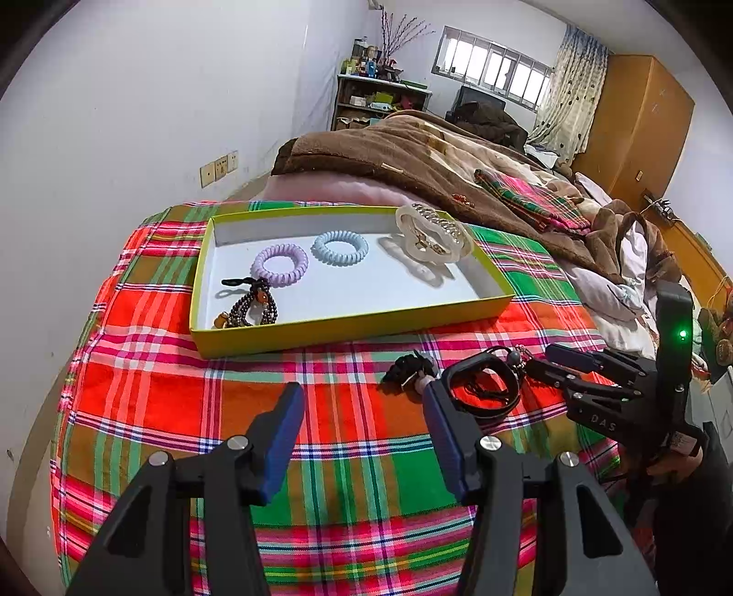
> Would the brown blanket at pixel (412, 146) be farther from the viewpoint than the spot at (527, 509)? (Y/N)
Y
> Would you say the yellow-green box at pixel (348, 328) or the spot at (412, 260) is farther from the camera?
the spot at (412, 260)
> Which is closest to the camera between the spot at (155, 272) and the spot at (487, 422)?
the spot at (487, 422)
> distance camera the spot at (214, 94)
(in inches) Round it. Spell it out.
twenty-eight inches
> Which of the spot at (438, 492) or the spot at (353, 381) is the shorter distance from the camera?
the spot at (438, 492)
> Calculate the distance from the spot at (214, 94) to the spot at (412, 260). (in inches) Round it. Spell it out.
forty-three inches
